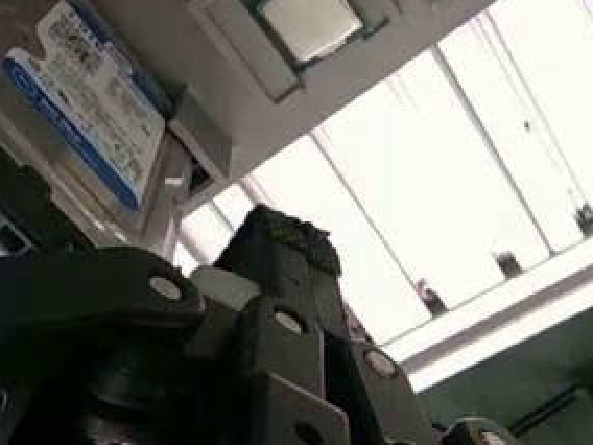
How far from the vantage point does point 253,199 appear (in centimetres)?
38.8

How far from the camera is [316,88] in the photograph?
1.169 ft

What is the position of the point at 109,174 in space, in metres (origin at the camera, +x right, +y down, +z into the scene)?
(-0.057, -0.015, 0.254)

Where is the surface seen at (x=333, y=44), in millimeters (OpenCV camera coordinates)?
(14, -70, 341)

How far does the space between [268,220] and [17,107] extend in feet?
0.326

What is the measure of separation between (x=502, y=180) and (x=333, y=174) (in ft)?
0.252

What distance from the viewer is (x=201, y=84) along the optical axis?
354 mm

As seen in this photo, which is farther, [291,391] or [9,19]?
[9,19]

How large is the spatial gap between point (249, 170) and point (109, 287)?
10.67 inches

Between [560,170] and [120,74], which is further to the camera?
[560,170]

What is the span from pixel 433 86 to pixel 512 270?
0.103m

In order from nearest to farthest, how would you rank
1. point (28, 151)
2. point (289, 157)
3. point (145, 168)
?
point (28, 151) → point (145, 168) → point (289, 157)

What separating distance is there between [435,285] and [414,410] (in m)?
0.295

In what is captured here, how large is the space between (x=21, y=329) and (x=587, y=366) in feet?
4.786

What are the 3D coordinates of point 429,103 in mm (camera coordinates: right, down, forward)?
(57, -51, 371)

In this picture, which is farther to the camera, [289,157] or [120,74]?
[289,157]

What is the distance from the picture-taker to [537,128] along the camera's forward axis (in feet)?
1.244

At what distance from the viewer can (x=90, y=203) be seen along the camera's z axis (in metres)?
0.231

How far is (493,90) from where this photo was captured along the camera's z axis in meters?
0.370

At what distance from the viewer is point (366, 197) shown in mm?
390

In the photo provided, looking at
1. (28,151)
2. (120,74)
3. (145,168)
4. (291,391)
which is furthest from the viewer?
(120,74)

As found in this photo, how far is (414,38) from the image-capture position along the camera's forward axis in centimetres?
34.9

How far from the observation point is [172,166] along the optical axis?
0.309m
